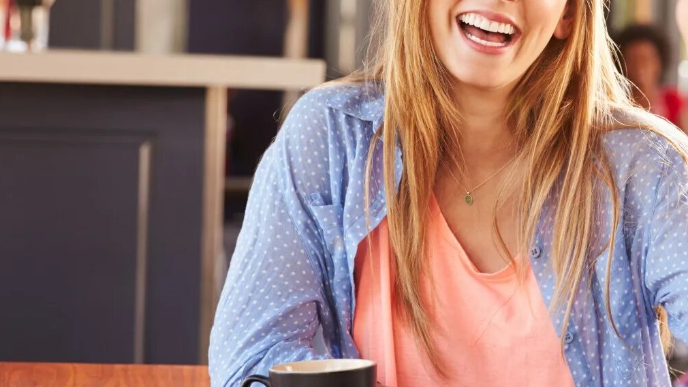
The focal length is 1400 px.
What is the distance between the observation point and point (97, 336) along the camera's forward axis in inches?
116

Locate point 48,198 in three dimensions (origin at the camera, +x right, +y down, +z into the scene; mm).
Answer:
(-608, 10, 2941)

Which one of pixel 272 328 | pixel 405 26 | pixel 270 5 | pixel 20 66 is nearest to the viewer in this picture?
pixel 272 328

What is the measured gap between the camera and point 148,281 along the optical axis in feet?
9.73

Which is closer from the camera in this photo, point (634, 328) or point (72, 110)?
point (634, 328)

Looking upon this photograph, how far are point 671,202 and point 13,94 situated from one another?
173 centimetres

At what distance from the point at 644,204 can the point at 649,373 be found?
0.20 metres

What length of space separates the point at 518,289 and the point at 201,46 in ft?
22.4

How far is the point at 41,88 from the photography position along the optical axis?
9.59ft

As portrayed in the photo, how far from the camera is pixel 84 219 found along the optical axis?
2955 mm

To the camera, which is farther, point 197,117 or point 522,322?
point 197,117

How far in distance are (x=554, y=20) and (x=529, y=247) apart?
11.6 inches

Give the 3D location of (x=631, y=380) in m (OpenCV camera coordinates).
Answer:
(0.33, 0.21, 1.58)

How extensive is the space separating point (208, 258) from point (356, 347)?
57.0 inches

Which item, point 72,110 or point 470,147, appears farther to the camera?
point 72,110

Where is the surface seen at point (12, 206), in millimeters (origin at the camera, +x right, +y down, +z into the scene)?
(-679, 25, 2929)

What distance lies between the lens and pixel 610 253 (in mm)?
1564

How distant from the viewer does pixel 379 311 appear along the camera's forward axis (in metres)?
1.56

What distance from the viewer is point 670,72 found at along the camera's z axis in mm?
5537

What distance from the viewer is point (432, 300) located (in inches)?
61.9

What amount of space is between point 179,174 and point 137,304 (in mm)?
284

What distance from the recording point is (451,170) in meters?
1.68

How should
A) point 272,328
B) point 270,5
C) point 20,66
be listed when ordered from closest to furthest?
point 272,328 < point 20,66 < point 270,5
